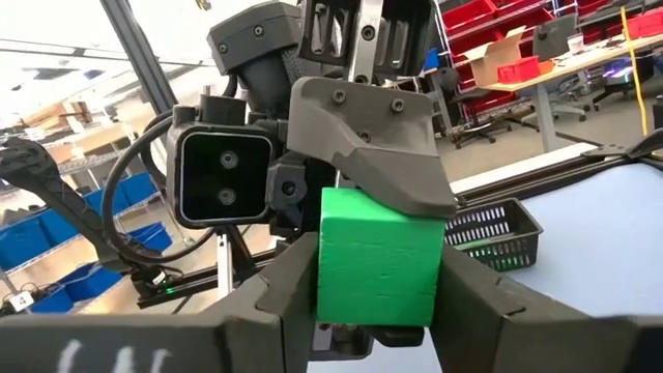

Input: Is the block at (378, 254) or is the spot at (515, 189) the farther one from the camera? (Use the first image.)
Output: spot at (515, 189)
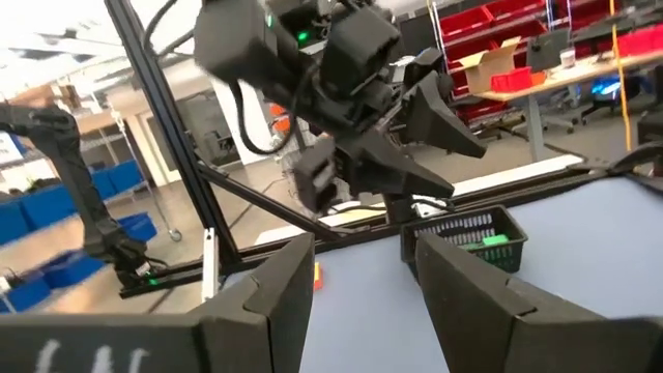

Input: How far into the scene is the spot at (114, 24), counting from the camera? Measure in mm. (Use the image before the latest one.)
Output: 565
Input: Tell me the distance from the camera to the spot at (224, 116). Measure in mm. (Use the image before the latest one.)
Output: 160
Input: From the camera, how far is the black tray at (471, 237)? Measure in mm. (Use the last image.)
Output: 492
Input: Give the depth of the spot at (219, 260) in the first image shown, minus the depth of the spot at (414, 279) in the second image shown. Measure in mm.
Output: 164
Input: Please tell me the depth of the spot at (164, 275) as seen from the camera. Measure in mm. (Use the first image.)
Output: 726
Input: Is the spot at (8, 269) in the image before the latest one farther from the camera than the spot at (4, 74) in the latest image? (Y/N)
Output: N
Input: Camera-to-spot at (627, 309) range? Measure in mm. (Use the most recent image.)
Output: 315
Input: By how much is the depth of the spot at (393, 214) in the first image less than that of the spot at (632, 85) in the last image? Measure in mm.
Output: 3085
